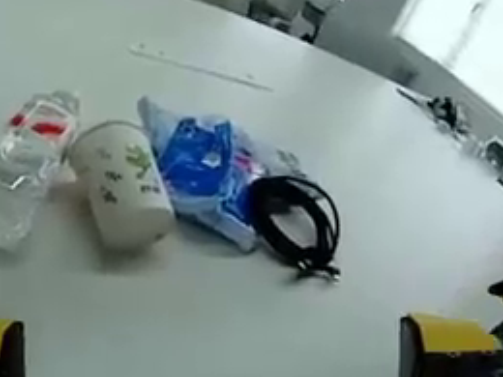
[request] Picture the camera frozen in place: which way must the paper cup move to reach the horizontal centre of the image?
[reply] right
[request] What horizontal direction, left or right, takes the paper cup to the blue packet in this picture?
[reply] right
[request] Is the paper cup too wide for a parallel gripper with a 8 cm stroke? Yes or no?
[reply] No
